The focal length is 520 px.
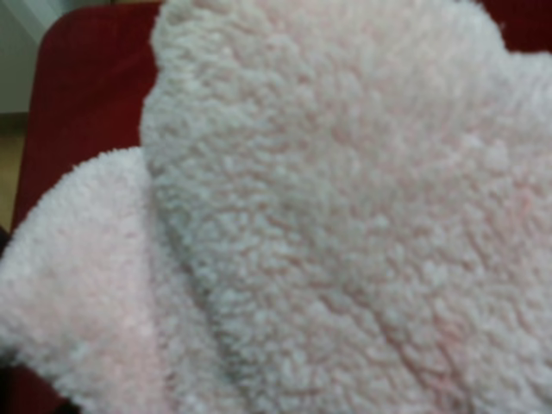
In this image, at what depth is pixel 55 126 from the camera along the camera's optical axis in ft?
0.903

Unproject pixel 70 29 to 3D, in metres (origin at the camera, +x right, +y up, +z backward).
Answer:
(-0.116, 0.100, -0.295)

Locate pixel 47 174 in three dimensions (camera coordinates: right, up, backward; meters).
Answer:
(-0.116, 0.017, -0.266)

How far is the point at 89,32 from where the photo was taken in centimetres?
29.3

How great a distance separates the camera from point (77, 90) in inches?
11.06

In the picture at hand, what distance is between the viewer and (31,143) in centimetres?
27.3

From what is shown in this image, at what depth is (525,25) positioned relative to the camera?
0.271 metres

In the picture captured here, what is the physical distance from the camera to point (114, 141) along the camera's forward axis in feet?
0.884

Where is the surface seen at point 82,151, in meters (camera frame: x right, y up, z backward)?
(-0.099, 0.029, -0.269)

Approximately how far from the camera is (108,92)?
27.8 centimetres

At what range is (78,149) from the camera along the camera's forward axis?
0.270 m

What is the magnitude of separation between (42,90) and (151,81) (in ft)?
0.196

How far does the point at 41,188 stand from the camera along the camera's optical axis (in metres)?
0.264
